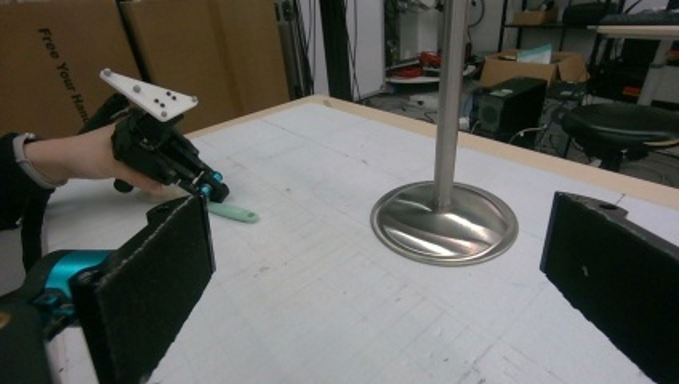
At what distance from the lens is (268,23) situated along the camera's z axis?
75.07 inches

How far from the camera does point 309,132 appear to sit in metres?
0.618

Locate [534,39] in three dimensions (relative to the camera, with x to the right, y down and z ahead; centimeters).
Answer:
(167.7, -131.2, 297.1)

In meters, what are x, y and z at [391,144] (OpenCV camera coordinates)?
(0.082, -0.073, 0.541)

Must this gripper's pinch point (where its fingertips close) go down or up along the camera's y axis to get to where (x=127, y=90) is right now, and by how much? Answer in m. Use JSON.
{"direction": "up", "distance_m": 0.107}

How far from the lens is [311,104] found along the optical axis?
0.766 metres

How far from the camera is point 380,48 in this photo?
268.6cm

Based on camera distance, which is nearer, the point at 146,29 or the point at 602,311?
the point at 602,311

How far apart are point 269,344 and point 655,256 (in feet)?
0.795

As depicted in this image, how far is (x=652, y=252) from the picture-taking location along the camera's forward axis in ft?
0.209

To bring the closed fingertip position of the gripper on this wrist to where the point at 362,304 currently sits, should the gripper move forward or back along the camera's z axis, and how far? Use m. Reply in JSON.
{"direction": "forward", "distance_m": 0.166}

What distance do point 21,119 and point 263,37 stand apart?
1167 mm

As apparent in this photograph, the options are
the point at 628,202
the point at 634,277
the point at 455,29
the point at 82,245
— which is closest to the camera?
the point at 634,277

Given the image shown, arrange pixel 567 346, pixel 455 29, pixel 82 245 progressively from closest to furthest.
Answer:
pixel 567 346 < pixel 455 29 < pixel 82 245

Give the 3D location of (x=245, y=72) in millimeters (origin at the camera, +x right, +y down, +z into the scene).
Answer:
(-515, -658, 1921)

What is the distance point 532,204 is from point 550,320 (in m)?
0.157

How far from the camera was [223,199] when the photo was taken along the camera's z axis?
0.435 metres

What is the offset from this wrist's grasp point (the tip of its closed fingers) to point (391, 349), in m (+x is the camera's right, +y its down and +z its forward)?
(0.028, 0.104, 0.130)

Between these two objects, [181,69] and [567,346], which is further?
[181,69]

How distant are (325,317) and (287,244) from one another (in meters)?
0.103

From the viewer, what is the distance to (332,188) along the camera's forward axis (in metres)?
0.443

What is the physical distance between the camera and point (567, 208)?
8.5 centimetres

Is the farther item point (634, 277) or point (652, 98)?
point (652, 98)

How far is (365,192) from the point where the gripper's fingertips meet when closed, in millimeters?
315

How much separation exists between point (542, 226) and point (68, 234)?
0.526 metres

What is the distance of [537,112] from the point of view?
5.654 feet

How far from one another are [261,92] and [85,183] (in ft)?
5.221
